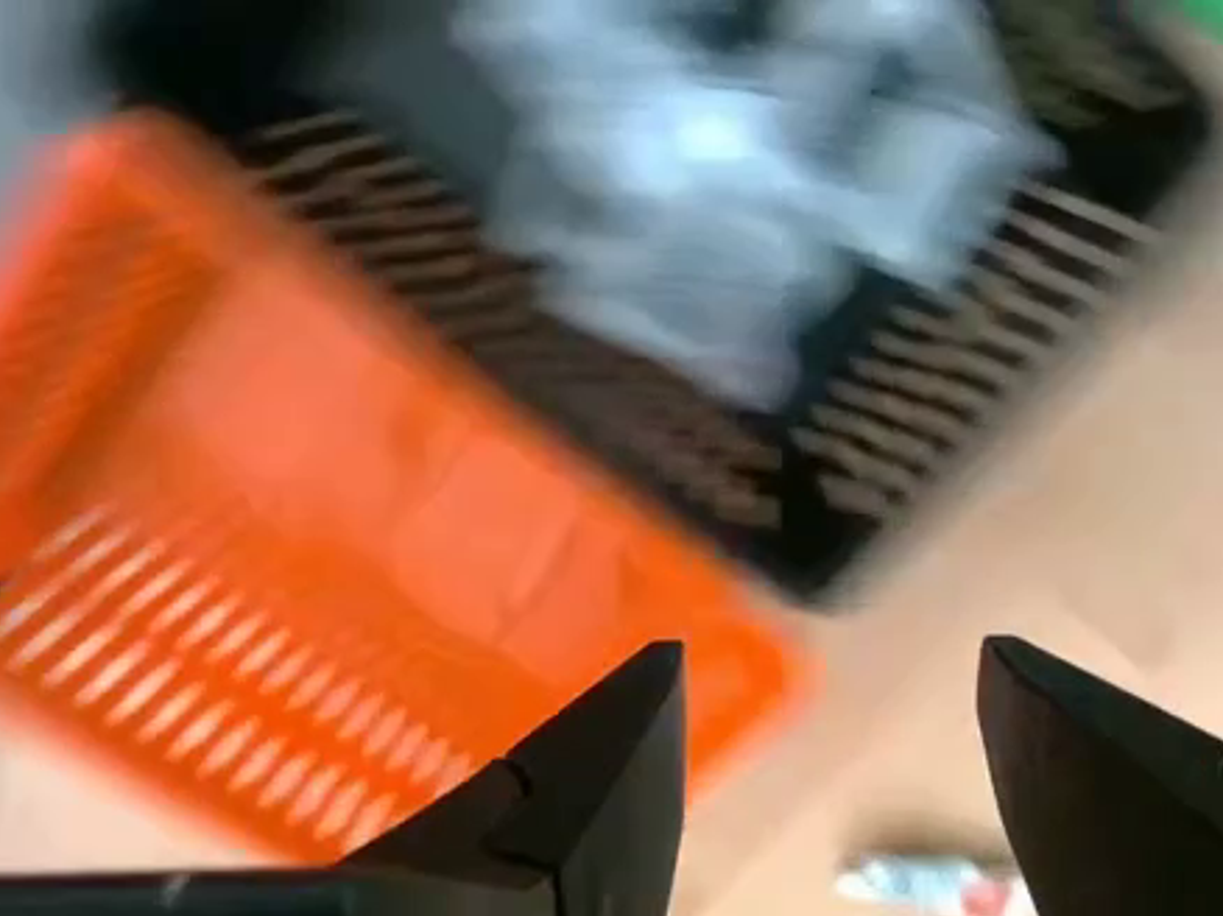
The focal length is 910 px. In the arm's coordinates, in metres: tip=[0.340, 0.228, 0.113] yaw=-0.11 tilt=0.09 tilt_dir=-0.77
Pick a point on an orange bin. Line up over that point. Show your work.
Orange bin: at (224, 532)
Going straight down, the gripper lands at: (758, 422)
Offset right in the image ~ -0.128 m
Offset up in the image ~ -0.028 m
Image right, in the arm's axes = (cos(yaw), sin(yaw)) = (cos(-0.11), sin(-0.11)) = (0.994, -0.110)
Image up, in the arm's axes = (-sin(yaw), cos(yaw)) = (0.110, 0.994)
Move = offset right * image right + offset up * image up = -0.128 * (0.994, -0.110) + (-0.028) * (0.110, 0.994) = (-0.130, -0.014) m
Target = tip + move = (0.340, 0.228) + (-0.130, -0.014) = (0.210, 0.214) m
Distance to move = sqrt((-0.130)**2 + (-0.014)**2) = 0.131 m
Lined up to begin with (within 0.02 m)? 0.131 >= 0.02, so no
